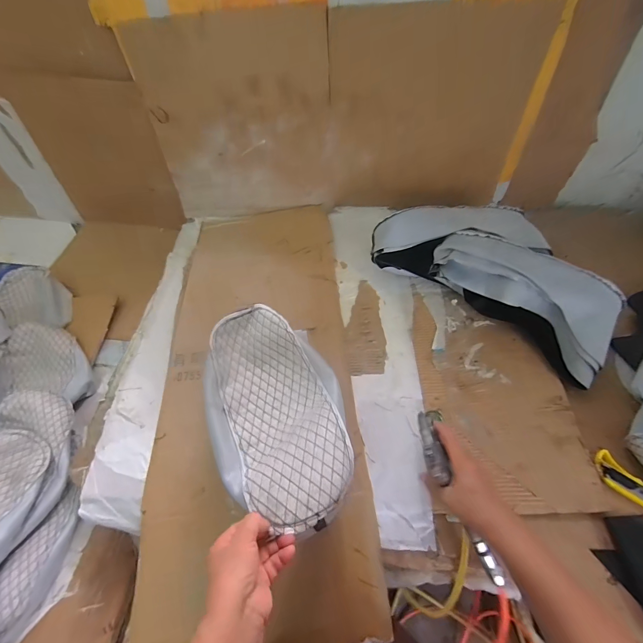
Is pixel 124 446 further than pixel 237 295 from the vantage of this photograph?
No

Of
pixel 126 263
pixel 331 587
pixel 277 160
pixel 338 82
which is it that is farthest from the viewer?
pixel 126 263

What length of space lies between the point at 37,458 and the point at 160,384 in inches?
9.79

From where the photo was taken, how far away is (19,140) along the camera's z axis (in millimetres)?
937

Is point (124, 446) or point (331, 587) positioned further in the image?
point (124, 446)

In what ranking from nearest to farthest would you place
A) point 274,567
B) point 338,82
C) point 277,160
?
point 274,567 → point 338,82 → point 277,160

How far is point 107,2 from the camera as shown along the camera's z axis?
66.4 cm

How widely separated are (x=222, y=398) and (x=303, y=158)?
626 mm

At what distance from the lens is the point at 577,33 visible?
2.123ft

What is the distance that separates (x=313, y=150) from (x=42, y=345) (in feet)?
2.61

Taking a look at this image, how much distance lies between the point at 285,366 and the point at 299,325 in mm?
200

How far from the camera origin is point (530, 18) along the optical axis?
1.899 feet

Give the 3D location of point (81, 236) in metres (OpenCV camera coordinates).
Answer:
(-0.771, -0.273, 1.098)

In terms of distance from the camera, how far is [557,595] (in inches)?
13.46

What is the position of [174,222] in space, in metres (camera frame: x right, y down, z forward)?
(-0.500, -0.337, 1.158)

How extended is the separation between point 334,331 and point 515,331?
1.176 feet

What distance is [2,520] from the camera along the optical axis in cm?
57.1

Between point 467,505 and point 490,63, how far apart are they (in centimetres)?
74.7

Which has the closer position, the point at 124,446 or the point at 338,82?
the point at 124,446

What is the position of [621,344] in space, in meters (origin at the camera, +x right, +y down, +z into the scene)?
(0.581, 0.043, 0.659)

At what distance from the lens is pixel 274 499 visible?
400 millimetres

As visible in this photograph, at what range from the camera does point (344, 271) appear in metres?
0.81

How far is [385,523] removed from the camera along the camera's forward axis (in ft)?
1.75
